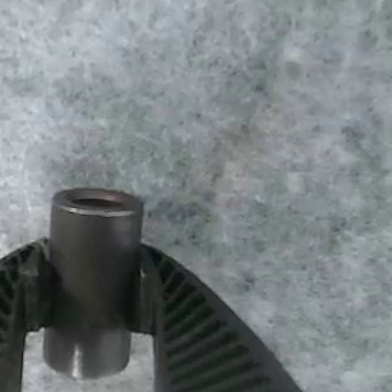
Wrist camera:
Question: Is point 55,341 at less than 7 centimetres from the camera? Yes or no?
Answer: no

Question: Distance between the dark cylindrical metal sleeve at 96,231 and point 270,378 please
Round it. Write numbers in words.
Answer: four centimetres

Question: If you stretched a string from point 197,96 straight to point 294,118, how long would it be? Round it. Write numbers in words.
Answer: two centimetres

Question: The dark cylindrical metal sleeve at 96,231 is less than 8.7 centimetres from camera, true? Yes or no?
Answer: no

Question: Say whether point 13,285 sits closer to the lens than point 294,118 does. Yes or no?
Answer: yes

